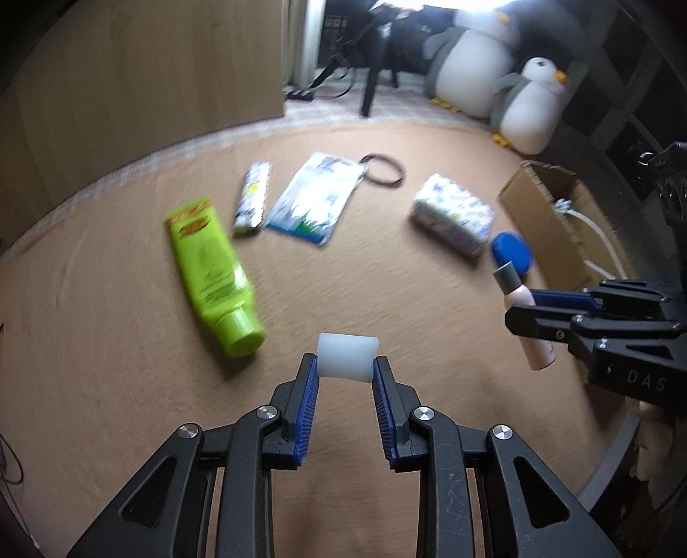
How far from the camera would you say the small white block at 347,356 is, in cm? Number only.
11.6
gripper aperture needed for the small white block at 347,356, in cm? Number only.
2.6
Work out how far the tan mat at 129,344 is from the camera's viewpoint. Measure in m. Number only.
0.153
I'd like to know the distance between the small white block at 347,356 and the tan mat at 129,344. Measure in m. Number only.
0.173
